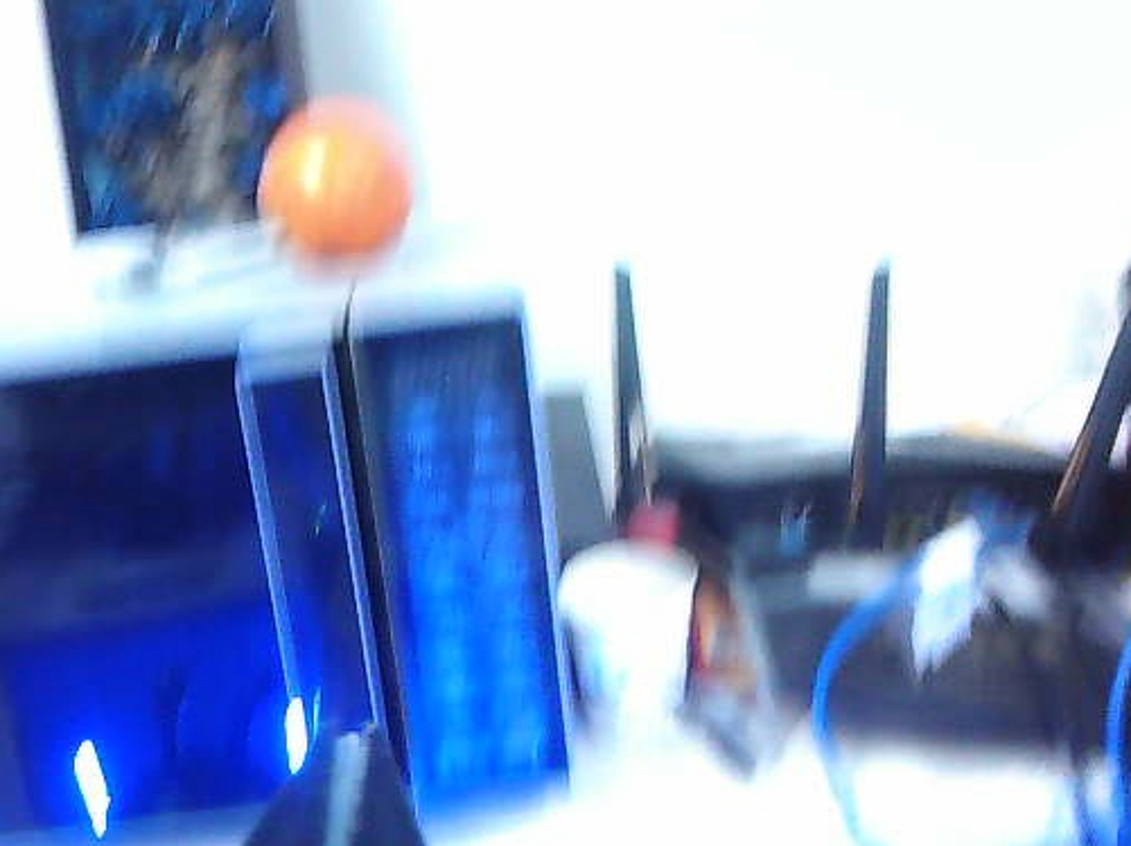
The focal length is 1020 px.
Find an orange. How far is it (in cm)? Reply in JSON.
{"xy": [335, 177], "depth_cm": 48.8}
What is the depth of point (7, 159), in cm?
104.1
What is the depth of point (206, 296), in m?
0.494
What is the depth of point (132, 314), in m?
0.475
